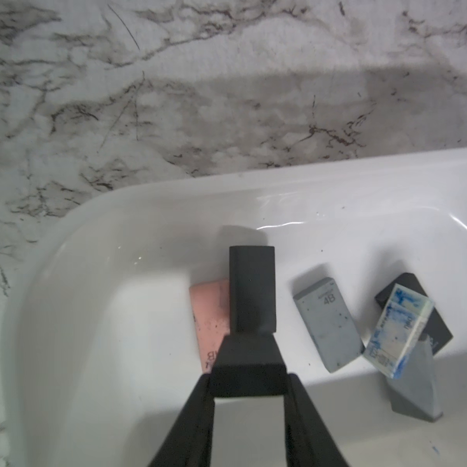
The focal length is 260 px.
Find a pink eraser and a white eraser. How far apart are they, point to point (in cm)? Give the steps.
Pink eraser: at (210, 294), depth ≈ 13.8 cm
White eraser: at (407, 310), depth ≈ 13.9 cm
Gap in the image plane ≈ 10.5 cm
Depth gap = 13.9 - 13.8 = 0.1 cm
Total distance = sqrt(gap in the image plane^2 + depth gap^2) = sqrt(10.5^2 + 0.1^2) = 10.5 cm
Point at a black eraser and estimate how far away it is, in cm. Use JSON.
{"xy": [436, 329], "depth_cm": 15.0}
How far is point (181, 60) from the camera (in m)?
0.141
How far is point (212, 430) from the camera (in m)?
0.090
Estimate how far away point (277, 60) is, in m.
0.146
